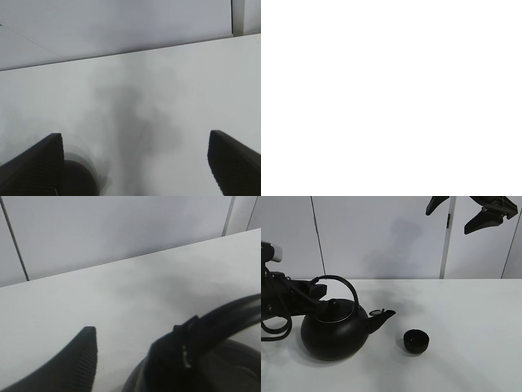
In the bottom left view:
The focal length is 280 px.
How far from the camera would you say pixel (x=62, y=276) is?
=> 18.2 inches.
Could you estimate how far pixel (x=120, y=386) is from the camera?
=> 11.5 inches.
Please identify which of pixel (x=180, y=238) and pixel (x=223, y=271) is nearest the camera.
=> Pixel (x=223, y=271).
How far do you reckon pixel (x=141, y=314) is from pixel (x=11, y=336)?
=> 6.7 inches.
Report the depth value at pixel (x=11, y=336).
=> 14.1 inches.
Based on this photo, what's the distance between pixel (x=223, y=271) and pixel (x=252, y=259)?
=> 2.9 inches.
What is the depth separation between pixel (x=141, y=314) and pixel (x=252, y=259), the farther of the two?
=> 4.5 inches.
